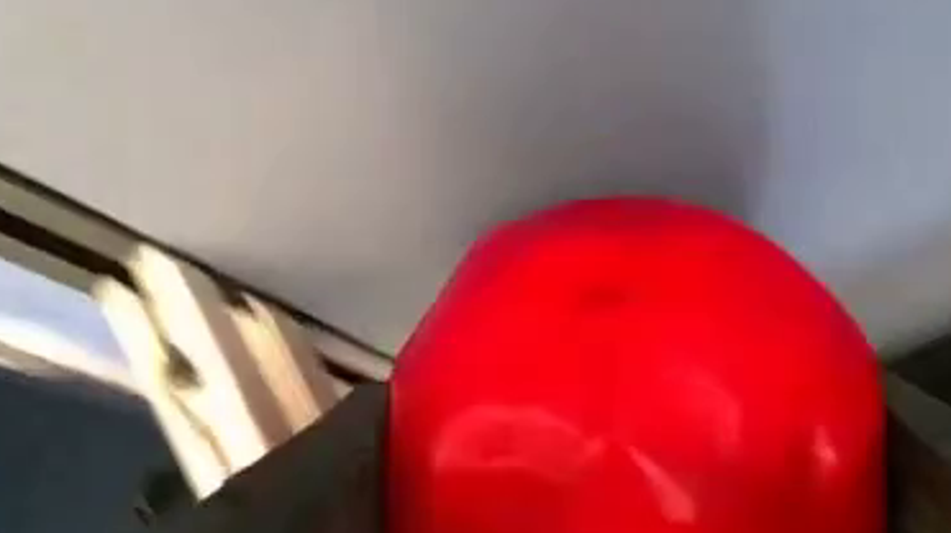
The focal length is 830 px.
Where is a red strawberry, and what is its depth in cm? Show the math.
Pixel: (631, 439)
Endpoints: (390, 447), (883, 447)
Apparent size = 883 - 390 = 493 px
Real size ~ 5.1 cm
Depth = focal length * real size / apparent size = 830 * 5.1 / 493 = 8.6 cm
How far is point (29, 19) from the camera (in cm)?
9.3
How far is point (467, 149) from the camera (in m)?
0.111
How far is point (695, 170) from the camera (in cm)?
11.5
